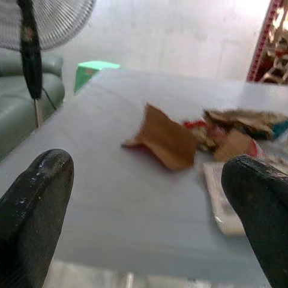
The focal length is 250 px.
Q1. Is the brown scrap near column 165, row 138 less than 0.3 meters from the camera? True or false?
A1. False.

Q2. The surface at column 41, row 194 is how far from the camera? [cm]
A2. 6.8 centimeters.

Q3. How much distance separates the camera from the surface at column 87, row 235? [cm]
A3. 21.5 centimeters.

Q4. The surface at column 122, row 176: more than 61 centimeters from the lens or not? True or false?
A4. False.

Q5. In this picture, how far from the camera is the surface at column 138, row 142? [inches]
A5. 14.2 inches.

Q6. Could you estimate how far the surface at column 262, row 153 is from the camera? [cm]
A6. 36.5 centimeters.

